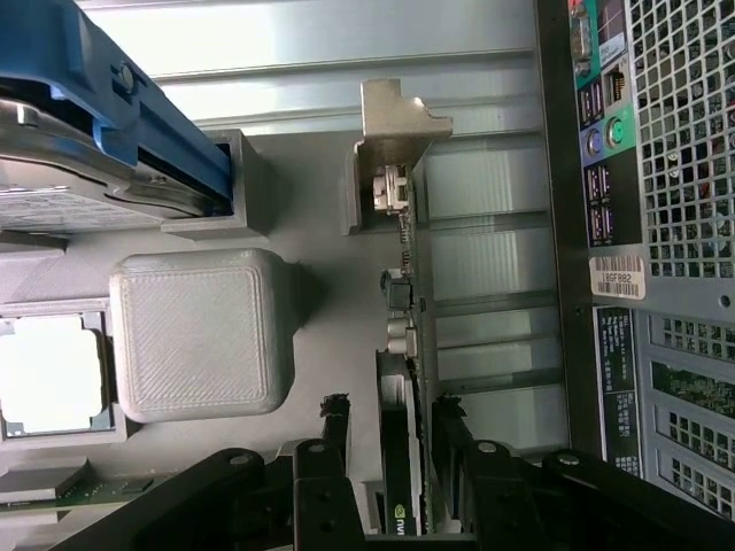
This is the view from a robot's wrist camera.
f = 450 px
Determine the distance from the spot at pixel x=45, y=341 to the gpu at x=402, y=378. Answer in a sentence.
The Euclidean distance from the spot at pixel x=45, y=341 to the gpu at x=402, y=378 measures 15.9 centimeters.
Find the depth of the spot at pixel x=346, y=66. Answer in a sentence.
The camera is separated from the spot at pixel x=346, y=66 by 21.7 centimeters.
